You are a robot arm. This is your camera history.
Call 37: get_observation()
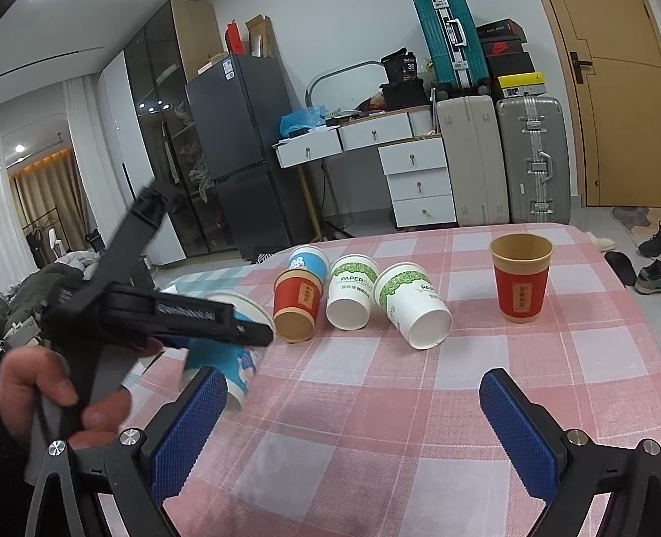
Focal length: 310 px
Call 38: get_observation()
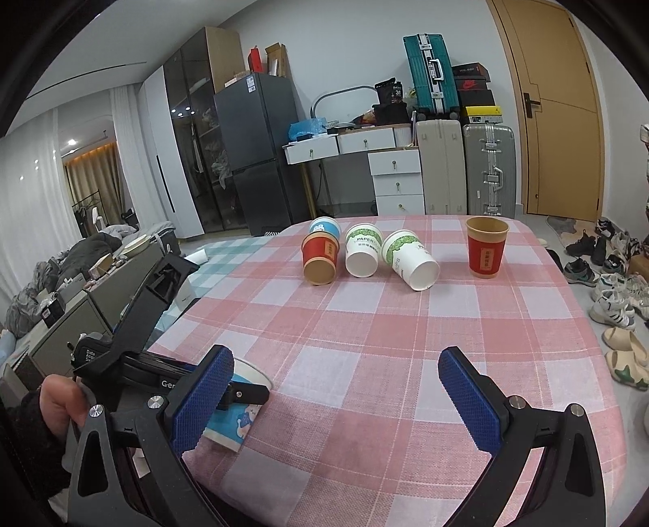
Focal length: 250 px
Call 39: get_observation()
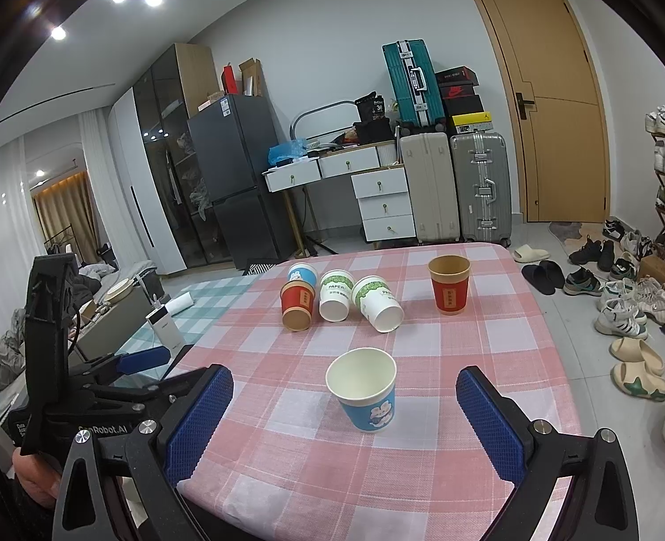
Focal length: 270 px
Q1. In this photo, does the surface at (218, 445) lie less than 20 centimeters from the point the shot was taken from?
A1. No.

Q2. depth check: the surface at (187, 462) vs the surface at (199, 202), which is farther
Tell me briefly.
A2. The surface at (199, 202), by depth.

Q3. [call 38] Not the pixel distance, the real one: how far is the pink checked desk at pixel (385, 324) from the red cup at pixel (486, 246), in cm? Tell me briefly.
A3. Somewhere around 19 centimeters.

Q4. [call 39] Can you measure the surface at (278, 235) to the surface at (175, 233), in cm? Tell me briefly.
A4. Best guess: 137 centimeters.

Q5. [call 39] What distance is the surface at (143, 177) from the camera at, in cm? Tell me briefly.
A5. Looks like 237 centimeters.

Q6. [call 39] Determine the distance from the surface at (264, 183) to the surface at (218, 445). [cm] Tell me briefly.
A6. My estimate is 200 centimeters.

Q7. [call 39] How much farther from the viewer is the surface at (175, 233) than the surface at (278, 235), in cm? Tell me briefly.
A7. 44 centimeters farther.

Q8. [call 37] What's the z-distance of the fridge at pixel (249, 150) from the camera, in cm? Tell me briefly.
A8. Around 188 centimeters.

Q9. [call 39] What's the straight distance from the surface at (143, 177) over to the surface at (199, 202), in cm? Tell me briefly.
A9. The distance is about 91 centimeters.

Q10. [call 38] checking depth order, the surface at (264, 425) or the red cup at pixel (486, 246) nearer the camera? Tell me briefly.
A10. The surface at (264, 425) is the nearer one.

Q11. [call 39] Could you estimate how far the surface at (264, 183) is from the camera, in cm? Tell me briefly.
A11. Looks like 203 centimeters.

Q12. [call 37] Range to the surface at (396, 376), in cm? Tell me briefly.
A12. Looks like 29 centimeters.

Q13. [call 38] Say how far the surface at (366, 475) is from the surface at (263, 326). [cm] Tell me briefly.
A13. My estimate is 26 centimeters.

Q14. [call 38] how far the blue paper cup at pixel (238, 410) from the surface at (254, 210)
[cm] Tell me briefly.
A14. The distance is about 216 centimeters.

